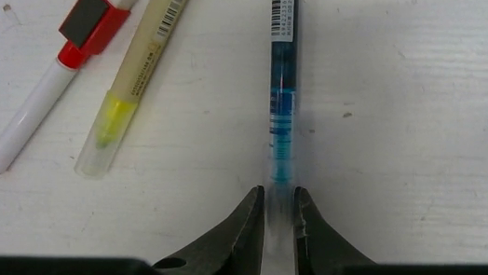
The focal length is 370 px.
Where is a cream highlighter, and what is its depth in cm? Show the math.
Pixel: (152, 49)
Edge pixels: (130, 41), (160, 55)
Size in pixels = √((160 − 130)² + (55 − 41)²) = 33 px
Physical size ≈ 1.3 cm
Depth = focal length × physical size / size in pixels = 370 × 1.3 / 33 = 14.6 cm
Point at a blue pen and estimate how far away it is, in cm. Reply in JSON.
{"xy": [283, 68], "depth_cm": 13.0}
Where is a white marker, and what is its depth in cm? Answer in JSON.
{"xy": [34, 114], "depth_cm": 15.5}
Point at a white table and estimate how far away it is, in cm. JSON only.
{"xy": [444, 41], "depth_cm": 12.6}
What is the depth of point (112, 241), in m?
0.170
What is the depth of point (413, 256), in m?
0.145
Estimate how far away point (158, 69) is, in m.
0.147
